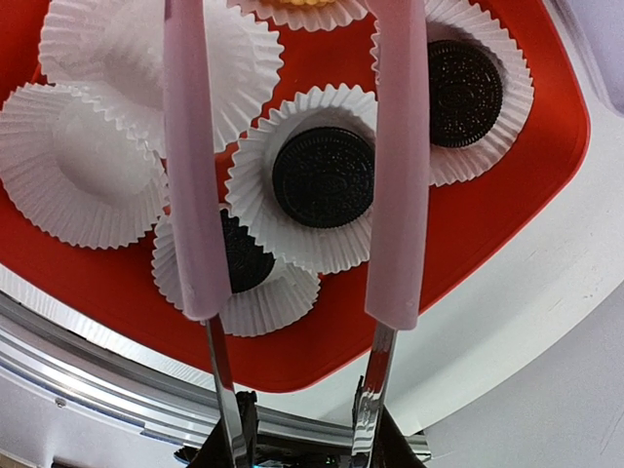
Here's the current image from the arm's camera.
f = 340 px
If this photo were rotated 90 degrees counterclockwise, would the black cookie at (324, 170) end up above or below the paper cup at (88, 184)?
above
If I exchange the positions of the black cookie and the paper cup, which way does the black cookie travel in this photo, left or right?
left
